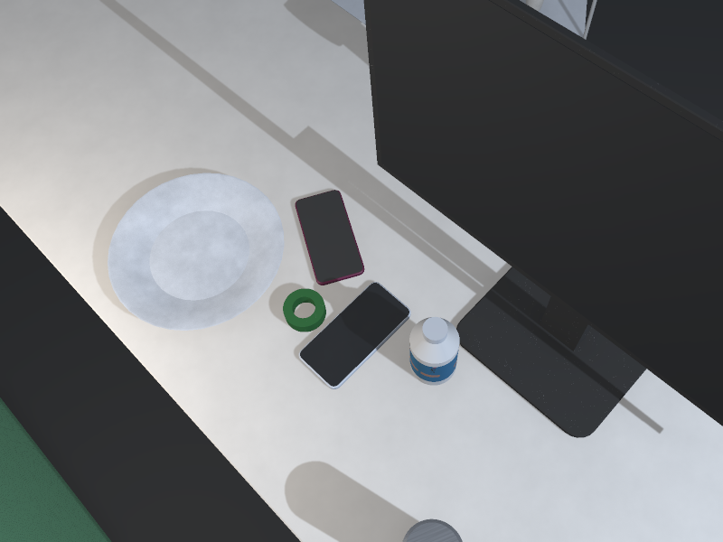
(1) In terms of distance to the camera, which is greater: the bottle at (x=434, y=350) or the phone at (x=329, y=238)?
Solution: The phone
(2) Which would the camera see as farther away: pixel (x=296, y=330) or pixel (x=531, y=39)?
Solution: Pixel (x=296, y=330)
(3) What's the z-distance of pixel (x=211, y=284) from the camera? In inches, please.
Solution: Approx. 41.5 inches
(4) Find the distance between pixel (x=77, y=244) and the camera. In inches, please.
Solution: Approx. 43.4 inches
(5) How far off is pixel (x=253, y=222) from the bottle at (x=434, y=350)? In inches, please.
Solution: Approx. 14.2 inches
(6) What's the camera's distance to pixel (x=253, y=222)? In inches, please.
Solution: Approx. 42.8 inches
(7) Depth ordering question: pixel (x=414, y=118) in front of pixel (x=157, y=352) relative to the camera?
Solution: Yes
